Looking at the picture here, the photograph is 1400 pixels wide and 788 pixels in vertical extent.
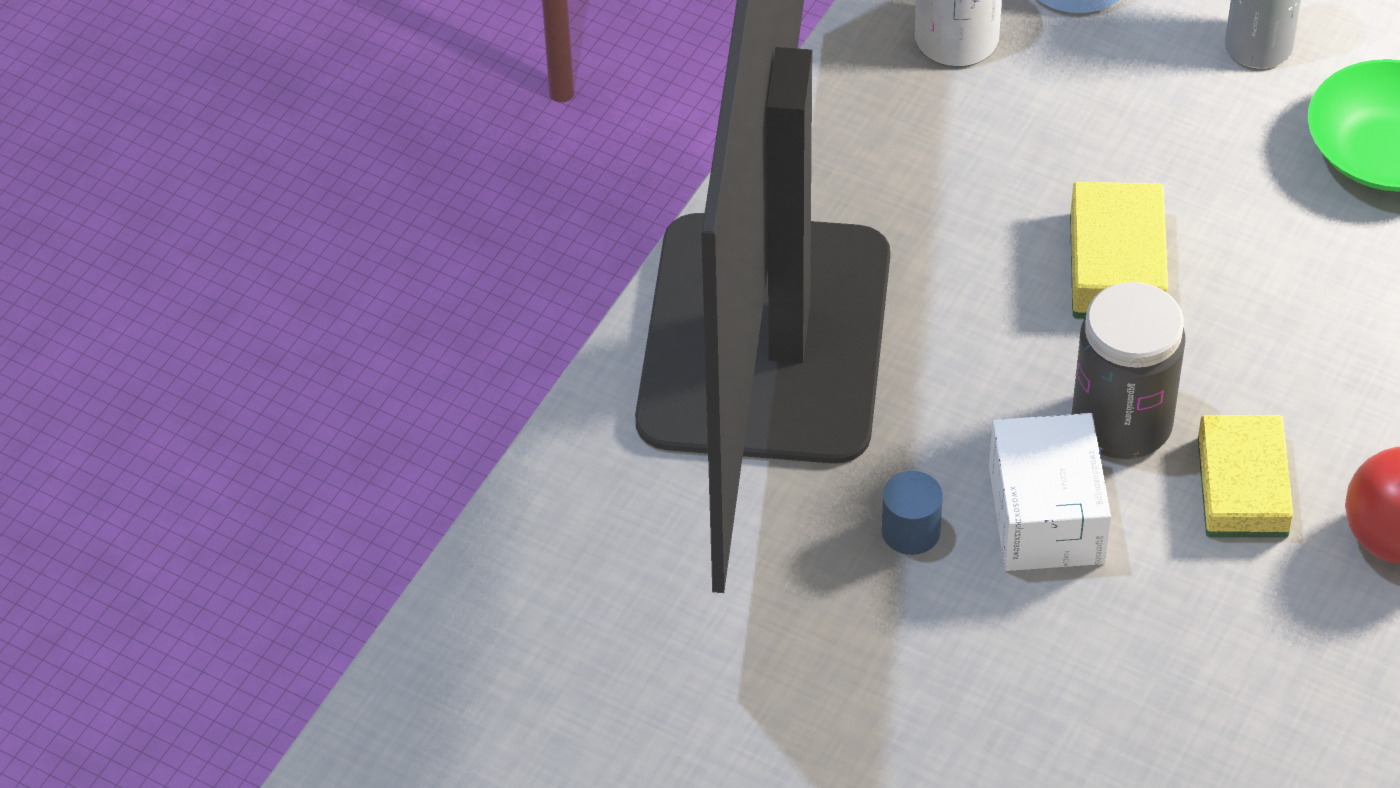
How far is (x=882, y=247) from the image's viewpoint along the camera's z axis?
2.56 meters

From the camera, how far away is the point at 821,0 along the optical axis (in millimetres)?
3895

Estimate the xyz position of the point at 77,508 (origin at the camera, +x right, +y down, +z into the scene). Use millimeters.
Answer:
(-628, 116, 3477)

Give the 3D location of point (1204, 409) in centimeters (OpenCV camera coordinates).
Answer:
(36.3, 1.1, 247.5)

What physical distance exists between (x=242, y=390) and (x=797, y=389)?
1.21 metres

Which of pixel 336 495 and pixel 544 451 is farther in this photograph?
pixel 336 495

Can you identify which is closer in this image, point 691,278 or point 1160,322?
point 1160,322

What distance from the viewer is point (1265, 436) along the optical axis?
242.5 centimetres

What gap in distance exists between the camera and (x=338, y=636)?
132.87 inches

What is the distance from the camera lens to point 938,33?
104.68 inches

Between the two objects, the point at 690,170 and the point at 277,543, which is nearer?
the point at 277,543

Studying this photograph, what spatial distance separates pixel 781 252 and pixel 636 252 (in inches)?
50.26

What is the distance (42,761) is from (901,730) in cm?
124.9

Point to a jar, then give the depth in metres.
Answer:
[1130, 368], 2.368 metres

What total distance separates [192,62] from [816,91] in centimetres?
135.9

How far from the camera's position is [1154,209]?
2543 millimetres

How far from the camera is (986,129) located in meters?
2.65

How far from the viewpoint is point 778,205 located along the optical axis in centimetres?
236.3
